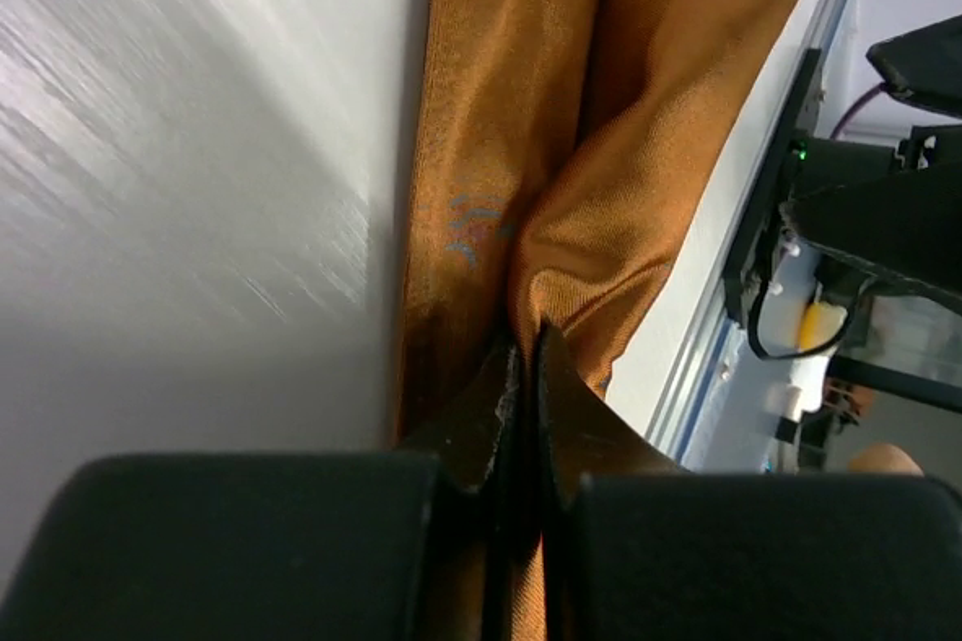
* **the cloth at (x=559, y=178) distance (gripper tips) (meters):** 0.04
